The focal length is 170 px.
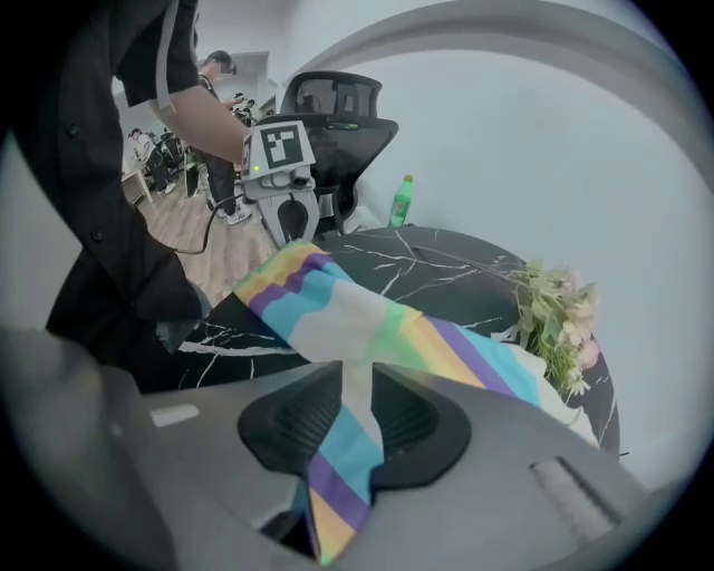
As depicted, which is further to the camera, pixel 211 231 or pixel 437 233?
pixel 211 231

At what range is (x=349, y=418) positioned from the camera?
0.366 feet

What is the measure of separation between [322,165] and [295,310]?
674mm

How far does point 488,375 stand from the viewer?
5.13 inches

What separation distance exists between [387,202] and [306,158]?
36.73 inches

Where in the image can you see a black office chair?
(335,100)

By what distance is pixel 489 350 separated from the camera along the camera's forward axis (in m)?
0.145

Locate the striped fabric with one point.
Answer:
(357,318)

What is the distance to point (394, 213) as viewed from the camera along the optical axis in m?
0.591

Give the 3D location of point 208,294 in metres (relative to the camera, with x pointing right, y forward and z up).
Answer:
(-1.048, 0.916, -0.099)

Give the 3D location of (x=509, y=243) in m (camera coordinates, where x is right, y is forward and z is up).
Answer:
(0.580, 0.524, 0.145)

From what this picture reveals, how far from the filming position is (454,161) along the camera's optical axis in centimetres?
58.2

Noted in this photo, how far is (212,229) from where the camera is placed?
1352mm

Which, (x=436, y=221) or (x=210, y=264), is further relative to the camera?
(x=210, y=264)

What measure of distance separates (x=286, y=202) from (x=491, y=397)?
0.944ft

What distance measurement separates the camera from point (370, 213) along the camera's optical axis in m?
1.175

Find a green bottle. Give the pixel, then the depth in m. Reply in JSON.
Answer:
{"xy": [402, 201], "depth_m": 0.547}

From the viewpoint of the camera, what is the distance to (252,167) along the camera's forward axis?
6.19 inches

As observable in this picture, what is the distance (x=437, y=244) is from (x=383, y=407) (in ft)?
0.866

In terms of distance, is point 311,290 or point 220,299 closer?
point 311,290
